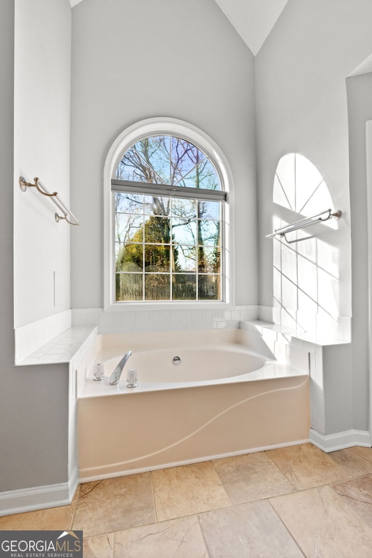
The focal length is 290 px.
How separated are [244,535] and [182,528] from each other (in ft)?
0.78

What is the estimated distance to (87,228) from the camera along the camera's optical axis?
239 cm

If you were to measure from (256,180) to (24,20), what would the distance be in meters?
2.07

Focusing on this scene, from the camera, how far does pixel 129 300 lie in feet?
8.49

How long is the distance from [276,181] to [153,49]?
1.62 m

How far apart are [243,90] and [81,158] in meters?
1.71

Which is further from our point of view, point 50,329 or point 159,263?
point 159,263

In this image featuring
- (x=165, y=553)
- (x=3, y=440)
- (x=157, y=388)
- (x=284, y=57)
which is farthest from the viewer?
(x=284, y=57)

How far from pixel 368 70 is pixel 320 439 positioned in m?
2.19

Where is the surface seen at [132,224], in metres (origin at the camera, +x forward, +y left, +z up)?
(2.64, 0.50, 0.51)

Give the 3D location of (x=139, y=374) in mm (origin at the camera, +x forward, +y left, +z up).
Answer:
(2299, 375, -762)

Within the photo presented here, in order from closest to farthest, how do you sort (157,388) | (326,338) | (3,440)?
(3,440), (157,388), (326,338)

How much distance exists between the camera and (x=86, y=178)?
7.88ft

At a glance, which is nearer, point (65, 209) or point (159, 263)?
point (65, 209)

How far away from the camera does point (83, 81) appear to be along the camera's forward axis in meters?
2.40

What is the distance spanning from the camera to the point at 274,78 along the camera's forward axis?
2.53 meters

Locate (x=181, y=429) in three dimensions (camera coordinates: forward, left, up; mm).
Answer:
(1522, 23, -798)

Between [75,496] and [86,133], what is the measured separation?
8.17ft

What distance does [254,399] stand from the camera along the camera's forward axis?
64.6 inches

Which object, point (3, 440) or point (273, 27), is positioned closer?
point (3, 440)

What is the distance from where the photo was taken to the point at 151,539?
42.3 inches

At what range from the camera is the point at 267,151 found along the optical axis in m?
2.63

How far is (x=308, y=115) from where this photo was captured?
2098 mm
